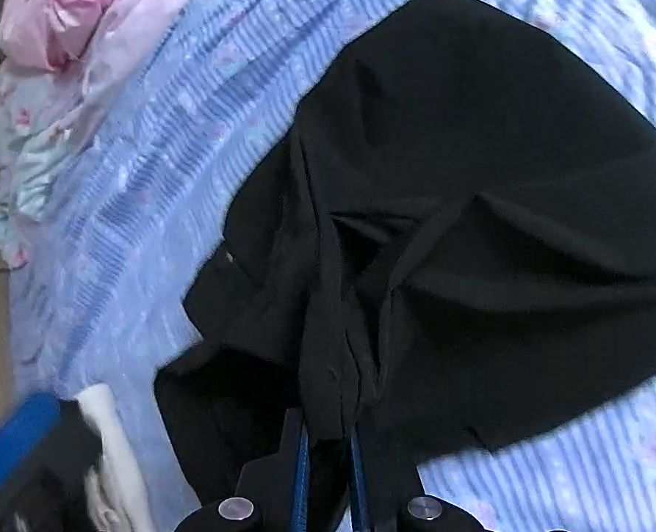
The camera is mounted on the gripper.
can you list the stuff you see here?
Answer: a dark garment, a blue striped sheet, some pinkish fabric, a blue and black item next to something white, and the gripper's jaws.
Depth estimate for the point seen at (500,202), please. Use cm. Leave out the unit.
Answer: 18.3
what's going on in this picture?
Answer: a gripper is reaching toward a crumpled black piece of clothing lying on a blue striped sheet with a floral pattern.
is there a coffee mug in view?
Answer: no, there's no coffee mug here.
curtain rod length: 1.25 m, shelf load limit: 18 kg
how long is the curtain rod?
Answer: the curtain rod is 1.25 m long.
